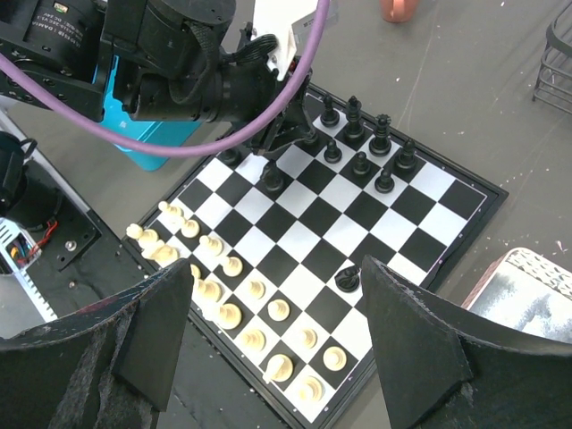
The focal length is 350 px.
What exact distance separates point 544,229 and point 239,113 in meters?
0.33

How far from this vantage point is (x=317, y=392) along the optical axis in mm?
323

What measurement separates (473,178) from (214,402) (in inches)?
14.14

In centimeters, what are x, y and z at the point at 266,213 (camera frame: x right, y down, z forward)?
(-2.2, -0.5, 40.6)

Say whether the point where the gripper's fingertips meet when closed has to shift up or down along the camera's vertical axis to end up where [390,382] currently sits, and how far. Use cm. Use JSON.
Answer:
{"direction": "down", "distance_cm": 3.2}

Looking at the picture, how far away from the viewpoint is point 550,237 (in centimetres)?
35.6

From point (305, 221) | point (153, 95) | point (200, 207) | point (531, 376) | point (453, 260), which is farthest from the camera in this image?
point (200, 207)

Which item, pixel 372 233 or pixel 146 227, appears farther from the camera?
pixel 146 227

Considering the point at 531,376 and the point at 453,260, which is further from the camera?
the point at 453,260

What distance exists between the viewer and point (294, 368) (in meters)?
0.34

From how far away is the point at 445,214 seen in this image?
0.36 meters

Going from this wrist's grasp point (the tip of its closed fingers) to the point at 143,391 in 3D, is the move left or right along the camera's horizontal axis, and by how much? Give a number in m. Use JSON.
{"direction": "left", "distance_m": 0.035}

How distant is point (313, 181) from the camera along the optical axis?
409 millimetres

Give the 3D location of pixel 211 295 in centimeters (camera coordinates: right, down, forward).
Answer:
(-7.9, 8.3, 37.4)

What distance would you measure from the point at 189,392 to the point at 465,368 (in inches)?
14.28

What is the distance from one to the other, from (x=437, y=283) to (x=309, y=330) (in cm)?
13.3

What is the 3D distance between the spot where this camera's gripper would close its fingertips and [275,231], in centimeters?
24.6

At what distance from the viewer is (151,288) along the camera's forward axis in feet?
0.34

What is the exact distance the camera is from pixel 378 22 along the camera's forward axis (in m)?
0.51

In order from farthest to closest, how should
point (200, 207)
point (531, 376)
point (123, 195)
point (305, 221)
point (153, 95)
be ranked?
point (123, 195) → point (200, 207) → point (305, 221) → point (153, 95) → point (531, 376)

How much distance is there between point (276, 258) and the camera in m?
0.38

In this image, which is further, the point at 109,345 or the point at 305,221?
the point at 305,221

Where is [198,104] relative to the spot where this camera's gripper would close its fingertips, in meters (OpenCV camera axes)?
(-0.064, -0.108, 0.123)

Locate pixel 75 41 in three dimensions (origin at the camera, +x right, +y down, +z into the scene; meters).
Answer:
(-0.136, -0.114, 0.223)

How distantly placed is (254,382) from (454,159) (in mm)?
333

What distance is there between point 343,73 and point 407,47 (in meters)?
0.10

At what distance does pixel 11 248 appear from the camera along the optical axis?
0.48 meters
